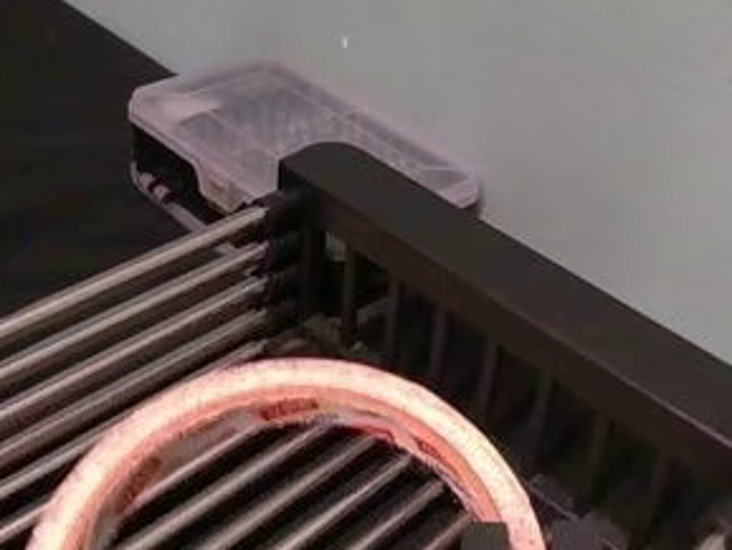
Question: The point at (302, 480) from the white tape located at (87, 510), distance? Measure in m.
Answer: 0.167 metres

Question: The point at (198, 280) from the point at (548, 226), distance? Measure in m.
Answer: 0.158 metres

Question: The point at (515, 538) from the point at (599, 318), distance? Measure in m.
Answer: 0.143 metres

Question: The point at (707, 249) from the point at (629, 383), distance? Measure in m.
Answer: 0.110 metres

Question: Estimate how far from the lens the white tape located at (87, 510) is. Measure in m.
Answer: 0.187 metres

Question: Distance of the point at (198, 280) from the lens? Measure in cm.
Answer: 36.4 centimetres

